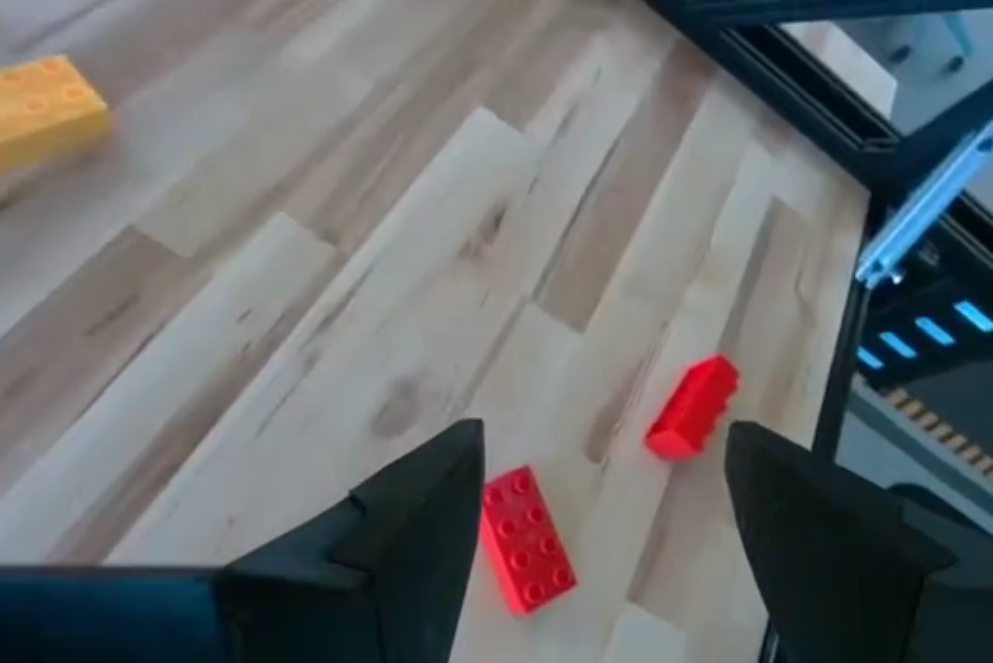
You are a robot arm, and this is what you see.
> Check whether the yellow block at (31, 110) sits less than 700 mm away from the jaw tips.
yep
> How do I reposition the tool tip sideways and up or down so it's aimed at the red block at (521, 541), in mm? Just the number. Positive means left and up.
[30, -132]
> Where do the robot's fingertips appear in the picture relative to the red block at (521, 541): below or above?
above
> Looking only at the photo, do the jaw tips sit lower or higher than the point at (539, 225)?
lower
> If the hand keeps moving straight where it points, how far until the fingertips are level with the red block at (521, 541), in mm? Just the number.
146
